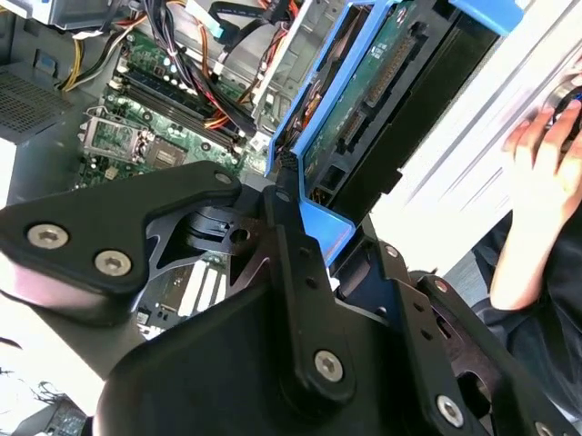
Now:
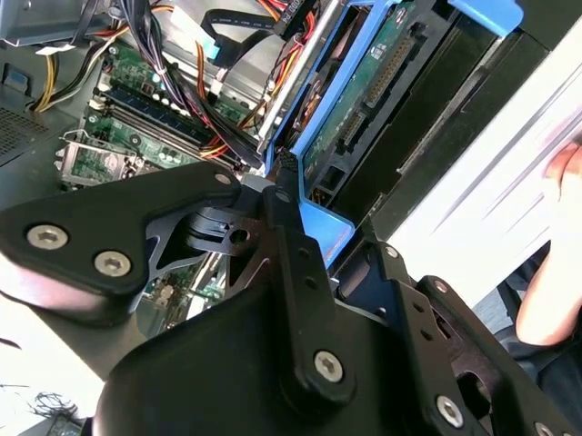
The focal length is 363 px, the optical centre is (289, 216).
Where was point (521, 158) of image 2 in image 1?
[483, 134]
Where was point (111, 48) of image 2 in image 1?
[128, 36]
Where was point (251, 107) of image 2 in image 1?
[247, 87]
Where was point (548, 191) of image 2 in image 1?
[506, 164]
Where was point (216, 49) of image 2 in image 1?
[221, 30]
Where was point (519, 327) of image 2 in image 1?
[492, 294]
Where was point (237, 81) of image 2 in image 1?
[236, 65]
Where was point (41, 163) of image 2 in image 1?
[67, 135]
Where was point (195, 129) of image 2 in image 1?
[199, 106]
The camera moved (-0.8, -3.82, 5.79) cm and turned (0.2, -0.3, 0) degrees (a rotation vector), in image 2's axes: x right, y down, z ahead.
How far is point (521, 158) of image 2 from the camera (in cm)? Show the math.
In image 1: (483, 134)
Lens distortion: small
With the camera's turn undone = (483, 134) rotated by (-0.2, 0.3, 0) degrees = (485, 135)
Shift in x = 485 - 521 = -36 px
Pixels from centre = 485 - 289 = 196 px
Depth = (focal length * move right - pixels from centre * move ahead) / shift = (363 * (-0.8) - 196 * 5.79) / (-36) = (-290.4 - 1134.84) / (-36) = -1425.24 / (-36) = 39.6 cm
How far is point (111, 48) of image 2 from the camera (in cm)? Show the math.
In image 1: (128, 36)
Lens distortion: small
With the camera's turn undone = (128, 36) rotated by (-0.2, 0.3, 0) degrees = (131, 38)
Shift in x = 131 - 111 = 20 px
Pixels from centre = 131 - 289 = -158 px
Depth = (focal length * move right - pixels from centre * move ahead) / shift = (363 * (-0.8) - (-158) * 5.79) / 20 = (-290.4 - (-914.82)) / 20 = 624.42 / 20 = 31.2 cm
